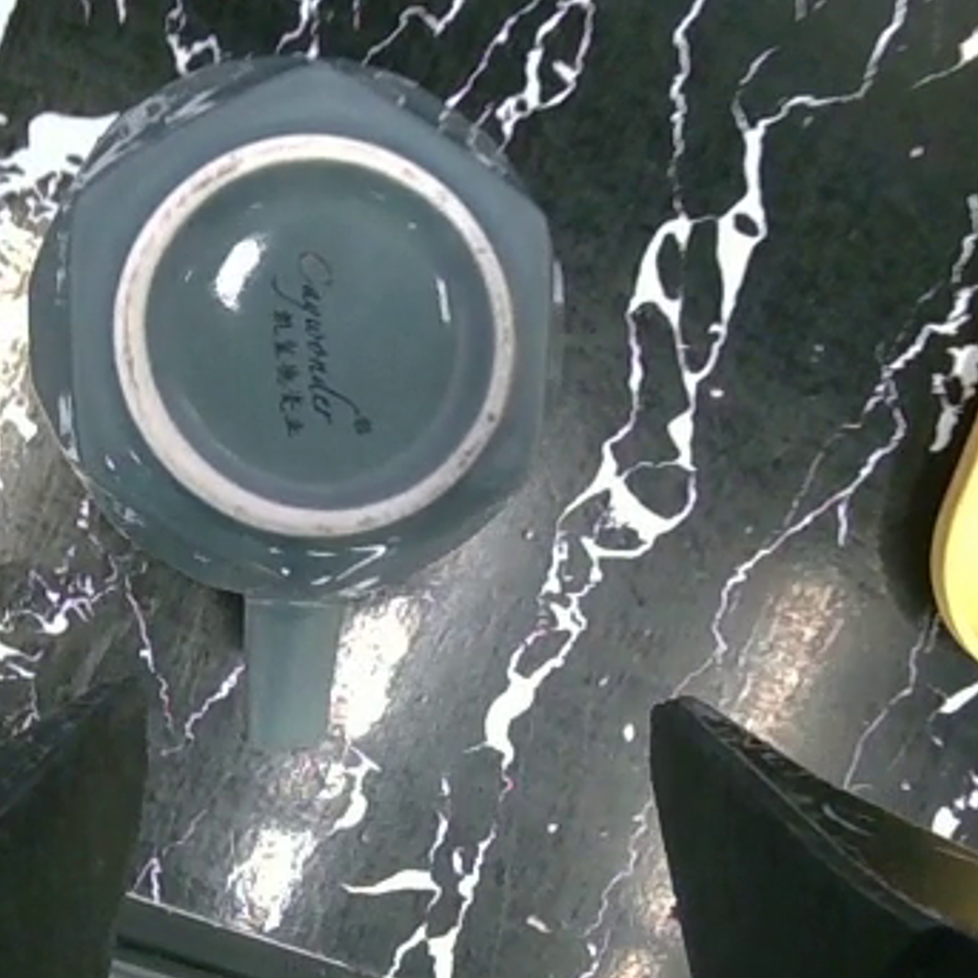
The mug gets reached by a sideways scan starting at the image centre if the scan goes which way, right or left?
a) left
b) right
a)
Starting from the middle of the photo, should the arm slide left or right to touch the mug?
a) right
b) left
b)
